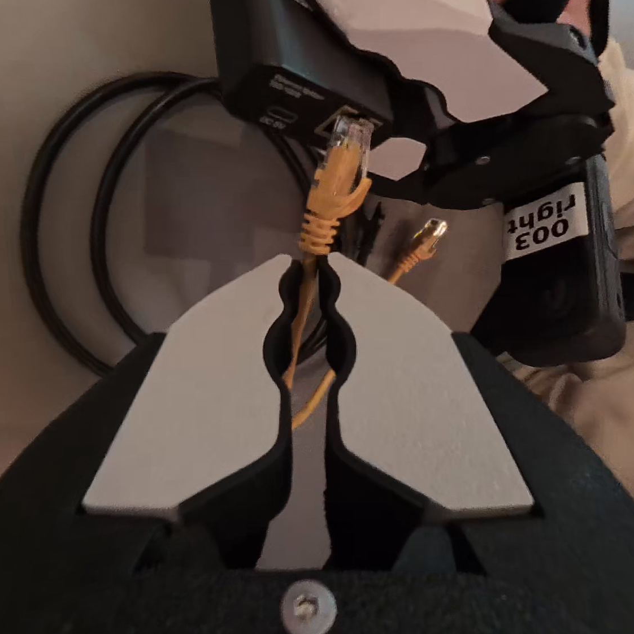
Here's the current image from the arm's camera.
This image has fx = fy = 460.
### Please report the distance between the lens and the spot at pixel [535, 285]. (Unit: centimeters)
About 19.3 cm

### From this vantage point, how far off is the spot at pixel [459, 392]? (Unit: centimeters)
About 8.2 cm

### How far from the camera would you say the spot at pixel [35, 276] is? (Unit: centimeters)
About 17.5 cm

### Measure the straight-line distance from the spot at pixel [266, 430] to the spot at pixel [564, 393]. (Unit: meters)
About 0.438 m

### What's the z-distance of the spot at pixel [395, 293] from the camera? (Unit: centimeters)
About 10.7 cm

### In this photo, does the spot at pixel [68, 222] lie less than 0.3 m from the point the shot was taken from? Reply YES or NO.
YES

